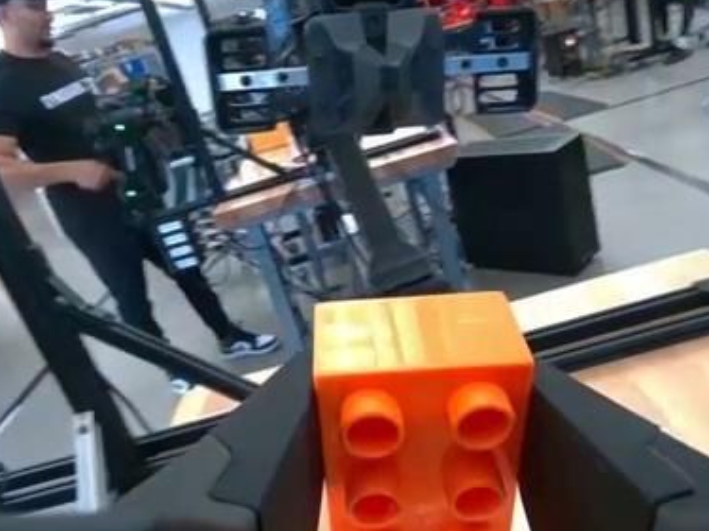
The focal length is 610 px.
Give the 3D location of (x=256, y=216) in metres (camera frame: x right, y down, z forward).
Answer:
(-0.300, -0.150, 1.883)

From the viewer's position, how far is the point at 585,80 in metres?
6.094

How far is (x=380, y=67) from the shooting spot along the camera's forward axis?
12.78 inches

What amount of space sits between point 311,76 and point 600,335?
0.480 m

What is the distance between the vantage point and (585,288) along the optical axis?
2.599 ft

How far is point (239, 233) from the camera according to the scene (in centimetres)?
206.9

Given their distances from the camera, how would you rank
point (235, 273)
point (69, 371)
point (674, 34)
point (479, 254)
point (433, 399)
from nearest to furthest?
point (433, 399) → point (69, 371) → point (479, 254) → point (235, 273) → point (674, 34)

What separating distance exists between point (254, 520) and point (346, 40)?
321mm

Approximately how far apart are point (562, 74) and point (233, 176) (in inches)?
201.09

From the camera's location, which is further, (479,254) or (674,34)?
(674,34)

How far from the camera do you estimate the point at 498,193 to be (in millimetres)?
2618

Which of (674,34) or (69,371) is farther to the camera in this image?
(674,34)

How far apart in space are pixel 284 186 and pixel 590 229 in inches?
55.78

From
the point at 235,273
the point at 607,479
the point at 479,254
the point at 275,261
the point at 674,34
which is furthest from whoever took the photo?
the point at 674,34

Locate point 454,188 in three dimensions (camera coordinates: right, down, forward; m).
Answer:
(0.451, -0.348, 2.754)

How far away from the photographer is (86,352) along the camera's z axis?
64.3cm

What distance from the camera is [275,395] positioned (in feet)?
0.275

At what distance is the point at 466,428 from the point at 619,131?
4.786 metres

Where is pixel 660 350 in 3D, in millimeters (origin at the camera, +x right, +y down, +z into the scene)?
(325, 90, 640)

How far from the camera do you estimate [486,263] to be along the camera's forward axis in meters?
2.806

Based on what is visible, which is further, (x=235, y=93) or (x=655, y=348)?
(x=655, y=348)

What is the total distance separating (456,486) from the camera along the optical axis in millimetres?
94

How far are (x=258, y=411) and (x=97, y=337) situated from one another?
610mm
